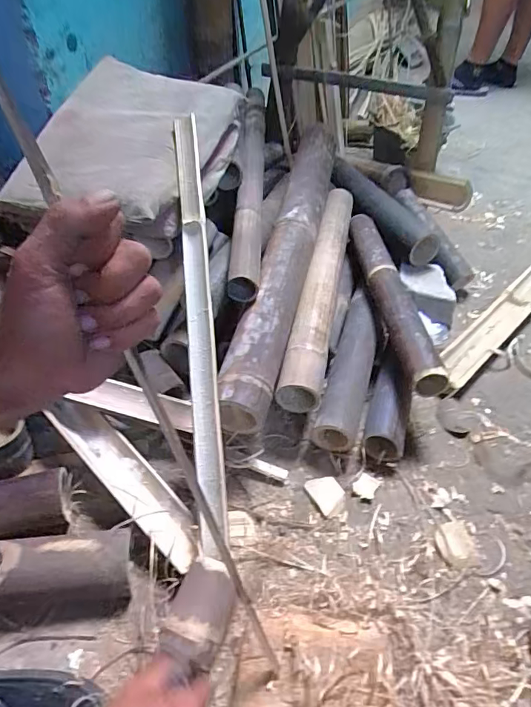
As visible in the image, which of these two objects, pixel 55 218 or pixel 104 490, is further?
pixel 104 490

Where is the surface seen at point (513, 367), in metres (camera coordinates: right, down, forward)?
(0.448, 0.025, 0.855)

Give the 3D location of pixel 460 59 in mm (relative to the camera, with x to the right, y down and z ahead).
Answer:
(781, -1175, 1894)

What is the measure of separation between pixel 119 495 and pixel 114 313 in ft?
1.357

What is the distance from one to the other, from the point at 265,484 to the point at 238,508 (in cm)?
5.3

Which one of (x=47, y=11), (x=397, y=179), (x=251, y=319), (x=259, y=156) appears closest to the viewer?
(x=251, y=319)

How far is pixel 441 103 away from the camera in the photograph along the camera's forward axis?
42.27 inches

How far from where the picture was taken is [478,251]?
112.5 centimetres

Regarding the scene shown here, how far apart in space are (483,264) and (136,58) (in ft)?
3.482

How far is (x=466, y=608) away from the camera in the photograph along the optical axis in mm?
573

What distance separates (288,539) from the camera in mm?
632

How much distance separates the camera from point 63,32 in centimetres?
79.9

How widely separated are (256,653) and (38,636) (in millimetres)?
252

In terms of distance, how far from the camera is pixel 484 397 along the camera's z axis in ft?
2.645

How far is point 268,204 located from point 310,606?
73.9cm

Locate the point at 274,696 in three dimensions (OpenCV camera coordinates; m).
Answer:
(0.009, 0.346, 0.477)

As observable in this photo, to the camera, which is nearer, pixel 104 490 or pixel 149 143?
pixel 104 490

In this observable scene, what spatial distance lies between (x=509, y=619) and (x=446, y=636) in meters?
0.086

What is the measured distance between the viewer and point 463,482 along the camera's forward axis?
69.4cm

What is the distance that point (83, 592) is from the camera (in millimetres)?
549

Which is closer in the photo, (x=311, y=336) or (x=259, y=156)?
(x=311, y=336)

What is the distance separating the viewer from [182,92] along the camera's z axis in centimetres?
81.5

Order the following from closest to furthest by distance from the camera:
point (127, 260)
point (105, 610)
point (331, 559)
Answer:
point (127, 260) < point (105, 610) < point (331, 559)
